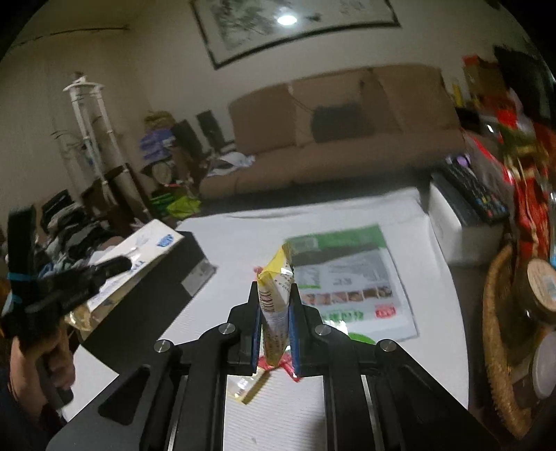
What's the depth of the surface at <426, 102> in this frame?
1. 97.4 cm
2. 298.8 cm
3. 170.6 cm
1
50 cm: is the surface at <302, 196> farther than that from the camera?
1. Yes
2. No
1
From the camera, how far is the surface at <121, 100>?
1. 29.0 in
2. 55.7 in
2
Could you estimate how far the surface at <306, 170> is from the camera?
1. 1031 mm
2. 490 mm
1
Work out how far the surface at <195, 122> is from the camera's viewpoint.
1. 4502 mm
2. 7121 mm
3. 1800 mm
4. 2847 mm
3
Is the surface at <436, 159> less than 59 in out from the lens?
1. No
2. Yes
2
